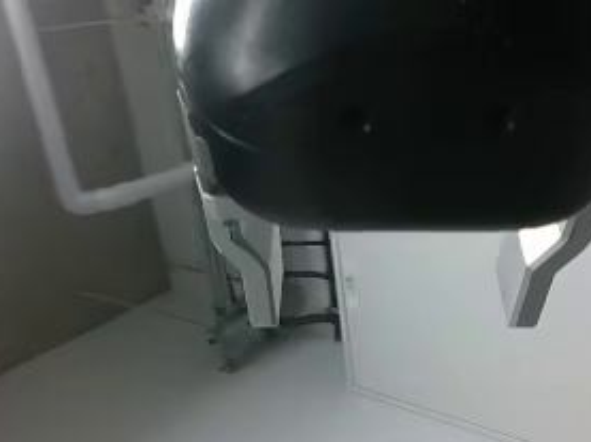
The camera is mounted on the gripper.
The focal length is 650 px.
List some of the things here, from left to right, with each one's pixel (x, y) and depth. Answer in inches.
1. white pipe: [80, 201]; 60.0 in
2. black metal stand: [331, 314]; 84.0 in

